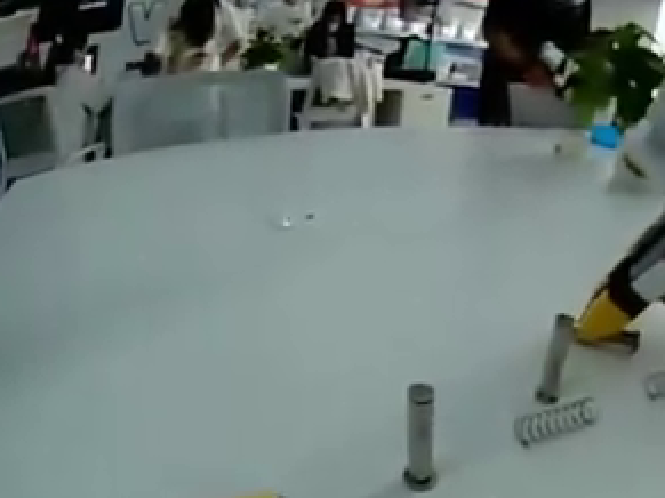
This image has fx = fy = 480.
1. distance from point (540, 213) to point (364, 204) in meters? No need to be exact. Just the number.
0.24
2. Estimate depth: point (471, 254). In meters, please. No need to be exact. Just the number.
0.48
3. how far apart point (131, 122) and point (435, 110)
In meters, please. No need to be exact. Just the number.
2.60
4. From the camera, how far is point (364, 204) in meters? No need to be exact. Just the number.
0.63
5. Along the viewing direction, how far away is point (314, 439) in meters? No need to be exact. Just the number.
0.25
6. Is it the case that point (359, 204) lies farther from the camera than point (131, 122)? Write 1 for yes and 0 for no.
0
